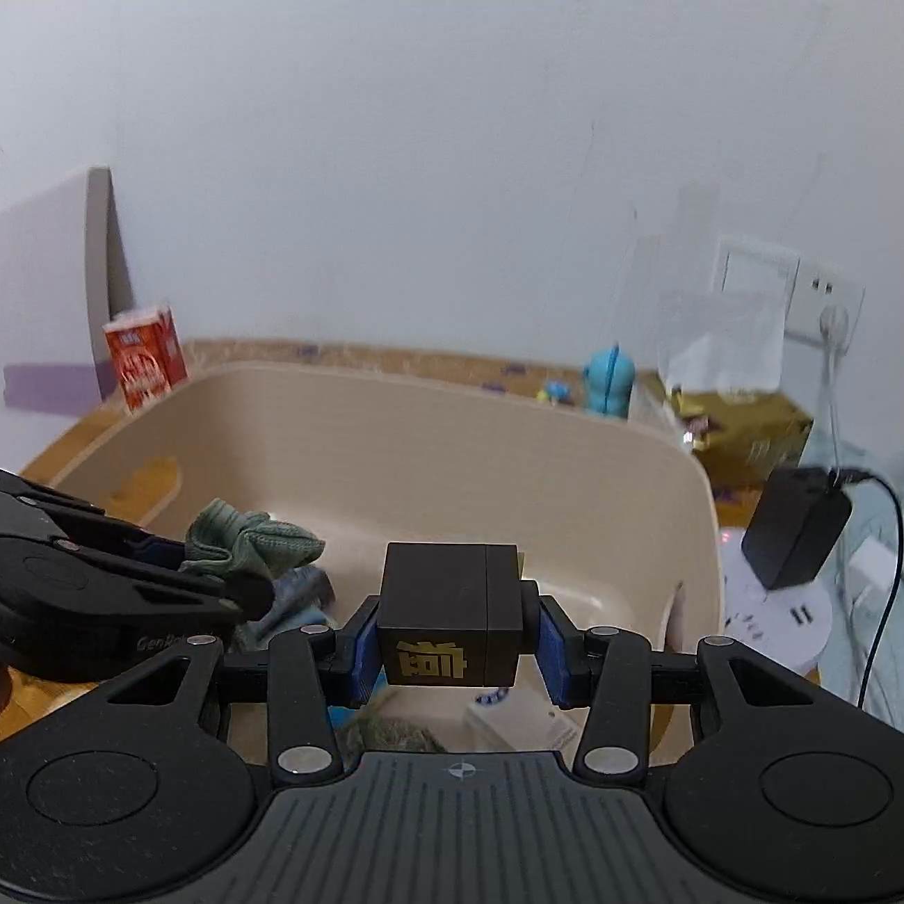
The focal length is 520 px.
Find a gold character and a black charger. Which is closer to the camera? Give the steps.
Gold character: pixel (434, 662), depth: about 12.3 cm
Black charger: pixel (797, 526), depth: about 24.0 cm
Depths: 12.3 < 24.0
Closer to the camera: gold character
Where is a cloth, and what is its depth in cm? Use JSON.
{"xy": [251, 539], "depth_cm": 20.9}
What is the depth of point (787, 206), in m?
0.38
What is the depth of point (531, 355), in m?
0.57
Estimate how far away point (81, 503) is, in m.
0.17
